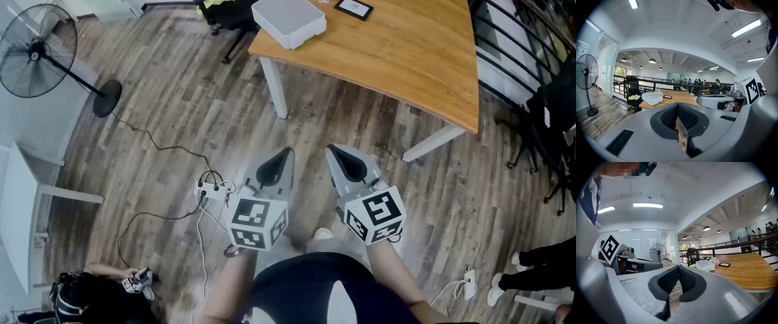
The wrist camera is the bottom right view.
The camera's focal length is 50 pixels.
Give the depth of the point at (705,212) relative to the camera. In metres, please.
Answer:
1.39 m
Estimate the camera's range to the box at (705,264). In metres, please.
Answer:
0.56 m
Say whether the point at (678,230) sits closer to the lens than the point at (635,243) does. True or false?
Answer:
false
